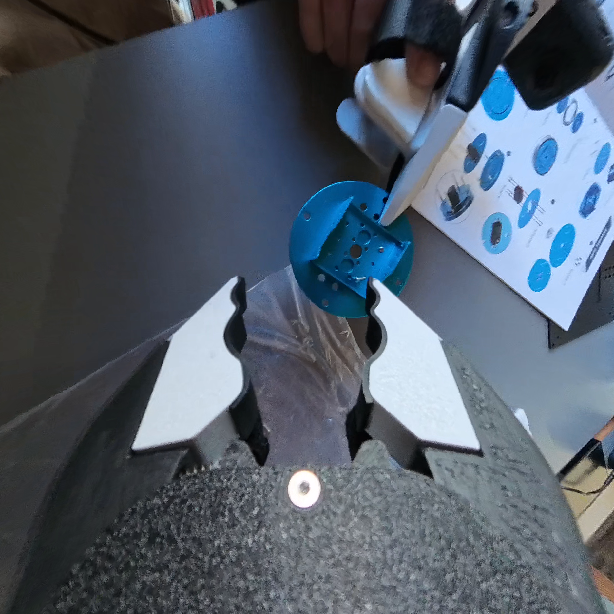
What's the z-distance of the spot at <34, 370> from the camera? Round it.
Approx. 16 cm

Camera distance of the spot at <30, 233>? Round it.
Approx. 15 cm

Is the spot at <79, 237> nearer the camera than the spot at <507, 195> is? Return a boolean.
True

